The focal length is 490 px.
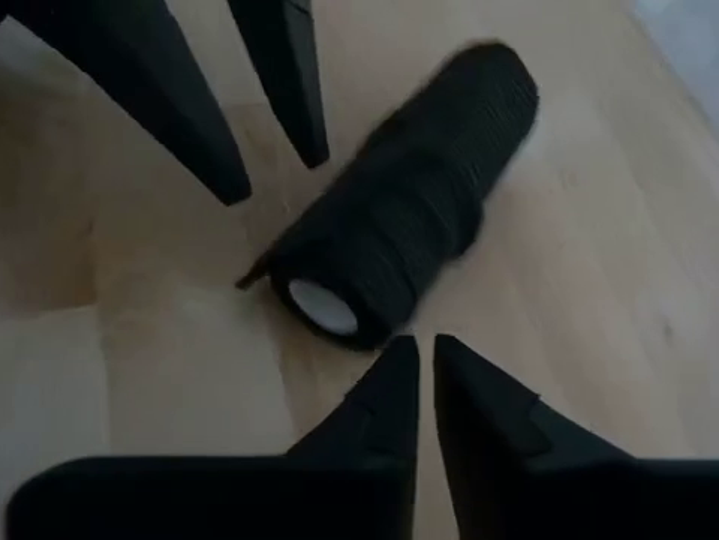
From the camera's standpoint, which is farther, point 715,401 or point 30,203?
point 715,401

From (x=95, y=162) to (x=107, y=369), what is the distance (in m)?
0.064

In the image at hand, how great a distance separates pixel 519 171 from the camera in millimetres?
195

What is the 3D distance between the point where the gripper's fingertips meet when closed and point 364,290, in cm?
2.4

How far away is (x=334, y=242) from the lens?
12.5 cm

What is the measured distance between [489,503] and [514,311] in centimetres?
10.4

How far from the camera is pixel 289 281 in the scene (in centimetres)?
13.2

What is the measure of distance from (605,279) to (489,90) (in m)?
0.084

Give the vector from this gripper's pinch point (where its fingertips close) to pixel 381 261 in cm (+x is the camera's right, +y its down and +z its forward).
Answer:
(-0.9, -2.1, 1.8)

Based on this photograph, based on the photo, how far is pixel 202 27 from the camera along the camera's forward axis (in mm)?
184

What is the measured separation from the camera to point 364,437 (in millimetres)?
62

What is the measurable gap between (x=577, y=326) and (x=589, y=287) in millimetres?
19

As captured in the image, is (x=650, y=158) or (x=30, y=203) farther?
(x=650, y=158)

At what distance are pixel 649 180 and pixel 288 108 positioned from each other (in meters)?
0.180

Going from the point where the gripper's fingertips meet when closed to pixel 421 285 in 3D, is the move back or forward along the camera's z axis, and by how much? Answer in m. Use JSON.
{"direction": "forward", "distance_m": 0.027}

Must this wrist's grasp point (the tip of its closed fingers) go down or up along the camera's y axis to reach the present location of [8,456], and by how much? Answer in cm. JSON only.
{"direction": "down", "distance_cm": 2.3}

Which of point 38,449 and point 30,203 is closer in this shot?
point 38,449

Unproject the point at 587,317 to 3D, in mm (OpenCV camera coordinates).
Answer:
(82, 17, 172)

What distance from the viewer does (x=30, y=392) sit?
0.118 meters

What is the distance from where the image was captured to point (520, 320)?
0.538 feet

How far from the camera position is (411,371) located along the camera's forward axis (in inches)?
3.33

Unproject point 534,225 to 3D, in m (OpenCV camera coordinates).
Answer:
(0.067, -0.017, 0.184)

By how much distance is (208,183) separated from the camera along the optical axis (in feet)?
0.397

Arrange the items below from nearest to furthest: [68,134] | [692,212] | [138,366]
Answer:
[138,366] < [68,134] < [692,212]

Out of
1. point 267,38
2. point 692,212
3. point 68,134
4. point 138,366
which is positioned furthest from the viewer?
point 692,212

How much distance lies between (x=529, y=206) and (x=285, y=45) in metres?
0.120

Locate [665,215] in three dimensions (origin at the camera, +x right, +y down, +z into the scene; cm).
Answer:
(13.4, -2.4, 20.7)
